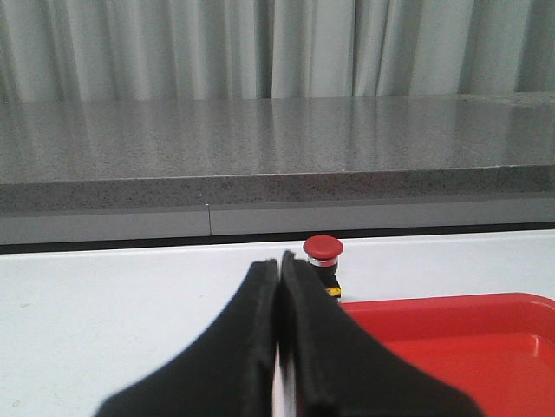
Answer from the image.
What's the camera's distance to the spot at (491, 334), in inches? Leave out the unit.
15.5
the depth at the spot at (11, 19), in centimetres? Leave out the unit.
94.6
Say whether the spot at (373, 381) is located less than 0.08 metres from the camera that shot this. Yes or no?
Yes.
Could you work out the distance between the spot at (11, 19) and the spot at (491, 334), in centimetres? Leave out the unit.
108.6
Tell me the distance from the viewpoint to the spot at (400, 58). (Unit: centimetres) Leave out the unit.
102.8
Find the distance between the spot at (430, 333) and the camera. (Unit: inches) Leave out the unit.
15.4
